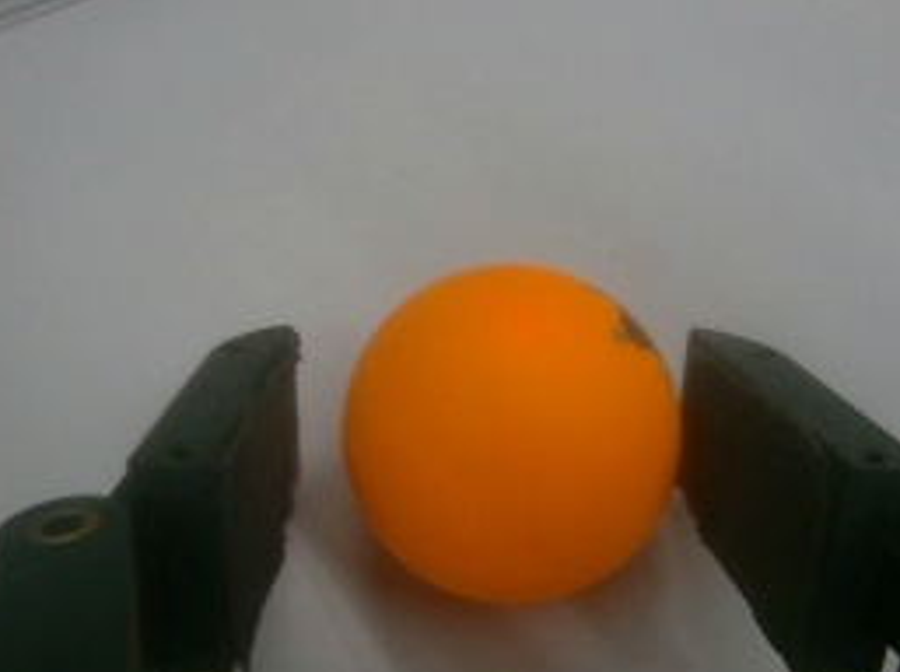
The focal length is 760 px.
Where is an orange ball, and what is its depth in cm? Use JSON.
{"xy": [509, 428], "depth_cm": 8.1}
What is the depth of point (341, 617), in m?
0.10
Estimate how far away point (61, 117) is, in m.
0.15
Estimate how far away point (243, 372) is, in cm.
8.2
